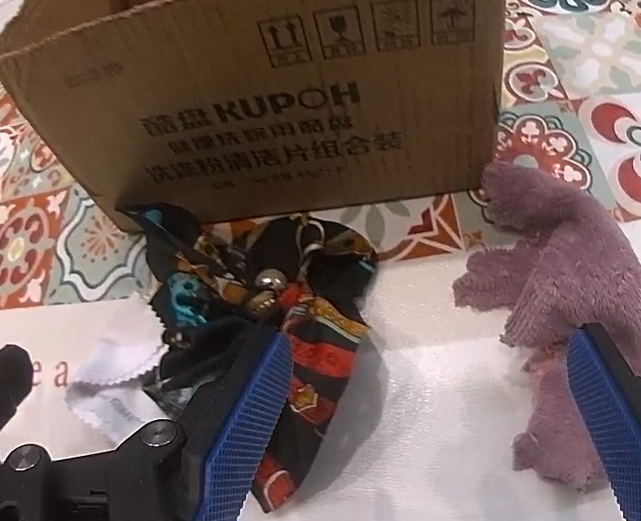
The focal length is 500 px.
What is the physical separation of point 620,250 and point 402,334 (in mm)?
114

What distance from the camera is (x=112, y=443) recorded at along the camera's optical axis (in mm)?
253

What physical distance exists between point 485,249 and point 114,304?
8.79 inches

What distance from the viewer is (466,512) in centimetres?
19.8

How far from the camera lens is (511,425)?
21.1 centimetres

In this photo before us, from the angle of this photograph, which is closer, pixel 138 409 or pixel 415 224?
pixel 138 409

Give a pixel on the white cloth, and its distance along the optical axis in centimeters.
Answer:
(112, 383), 24.7 centimeters

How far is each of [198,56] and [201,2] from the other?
2.7cm

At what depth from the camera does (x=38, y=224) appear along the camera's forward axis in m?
0.350

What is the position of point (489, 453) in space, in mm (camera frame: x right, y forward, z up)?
(72, 208, -90)

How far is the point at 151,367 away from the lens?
25.1cm

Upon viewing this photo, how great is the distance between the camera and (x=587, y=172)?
0.262 m

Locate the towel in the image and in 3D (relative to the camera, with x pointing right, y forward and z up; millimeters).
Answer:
(577,290), at (96, 173, -13)

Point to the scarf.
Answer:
(276,290)

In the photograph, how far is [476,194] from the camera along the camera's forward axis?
0.895 feet

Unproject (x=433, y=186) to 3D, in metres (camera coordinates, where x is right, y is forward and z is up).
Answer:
(0.062, 0.269, 0.040)

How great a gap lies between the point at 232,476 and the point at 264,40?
155mm

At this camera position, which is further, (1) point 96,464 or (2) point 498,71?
(2) point 498,71

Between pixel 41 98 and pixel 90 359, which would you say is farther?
pixel 90 359

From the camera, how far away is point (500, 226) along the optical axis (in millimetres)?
259
